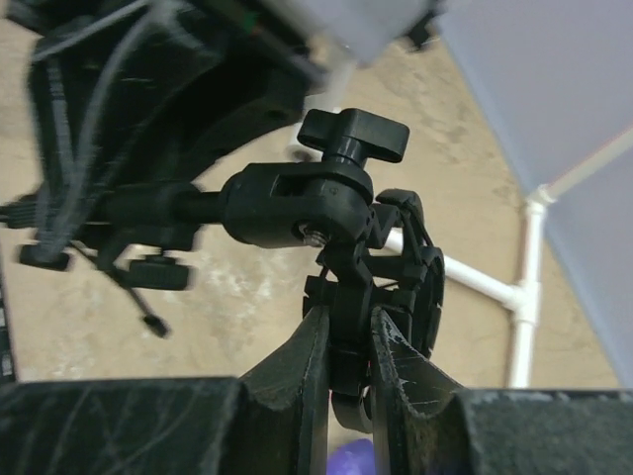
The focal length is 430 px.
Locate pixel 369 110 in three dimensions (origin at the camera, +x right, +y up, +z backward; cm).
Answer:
(8.3, 19.8, -66.6)

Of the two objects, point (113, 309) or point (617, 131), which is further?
point (617, 131)

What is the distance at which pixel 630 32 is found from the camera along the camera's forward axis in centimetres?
51.7

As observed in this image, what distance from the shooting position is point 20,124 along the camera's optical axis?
1.663 ft

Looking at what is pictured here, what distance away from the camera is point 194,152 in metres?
0.174

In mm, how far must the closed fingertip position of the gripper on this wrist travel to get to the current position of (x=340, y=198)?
50

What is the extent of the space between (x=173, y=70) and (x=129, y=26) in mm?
18

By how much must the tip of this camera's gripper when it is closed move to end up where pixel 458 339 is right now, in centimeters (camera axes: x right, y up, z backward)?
(17.5, -10.7, -40.1)

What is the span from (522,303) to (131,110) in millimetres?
556

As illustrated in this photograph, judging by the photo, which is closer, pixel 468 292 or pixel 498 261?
pixel 468 292

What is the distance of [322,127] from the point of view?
0.132 metres

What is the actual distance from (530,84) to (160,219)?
70.2 centimetres

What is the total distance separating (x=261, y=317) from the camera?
49.3 cm

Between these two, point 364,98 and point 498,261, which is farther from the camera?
point 364,98

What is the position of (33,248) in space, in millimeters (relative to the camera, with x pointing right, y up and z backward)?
(-116, -5, -187)

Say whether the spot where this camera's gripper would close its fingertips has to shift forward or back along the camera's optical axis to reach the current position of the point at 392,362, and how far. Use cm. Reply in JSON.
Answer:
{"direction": "back", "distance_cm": 5.5}

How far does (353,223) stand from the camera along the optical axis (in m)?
0.115

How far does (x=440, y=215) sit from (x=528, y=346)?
0.219 metres

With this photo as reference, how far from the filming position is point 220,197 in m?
0.132

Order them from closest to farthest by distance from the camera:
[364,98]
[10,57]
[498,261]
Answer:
[10,57], [498,261], [364,98]

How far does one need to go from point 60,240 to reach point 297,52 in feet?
0.383

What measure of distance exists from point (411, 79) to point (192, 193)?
668 millimetres

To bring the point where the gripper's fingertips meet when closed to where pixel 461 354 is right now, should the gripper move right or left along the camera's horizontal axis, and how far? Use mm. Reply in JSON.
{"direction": "right", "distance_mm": 176}

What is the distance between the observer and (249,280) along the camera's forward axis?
50.5 cm

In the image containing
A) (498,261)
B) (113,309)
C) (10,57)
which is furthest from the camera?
(498,261)

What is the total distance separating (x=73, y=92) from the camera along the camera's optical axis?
168 mm

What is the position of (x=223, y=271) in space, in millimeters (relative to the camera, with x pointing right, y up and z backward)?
(-105, -39, -502)
